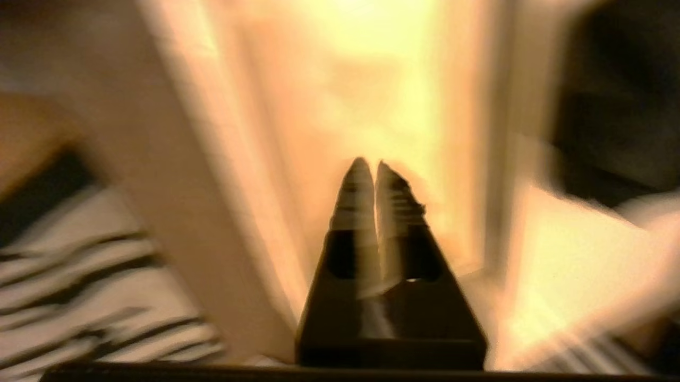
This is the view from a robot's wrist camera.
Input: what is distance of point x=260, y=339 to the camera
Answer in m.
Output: It's 0.840m away.
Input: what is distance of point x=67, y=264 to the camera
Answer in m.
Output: It's 0.589m away.
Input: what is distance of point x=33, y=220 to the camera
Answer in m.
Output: It's 0.542m away.
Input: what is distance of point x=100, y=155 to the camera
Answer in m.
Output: It's 0.539m away.
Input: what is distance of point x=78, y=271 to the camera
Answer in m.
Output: It's 0.601m away.
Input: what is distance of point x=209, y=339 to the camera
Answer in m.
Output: It's 0.775m away.
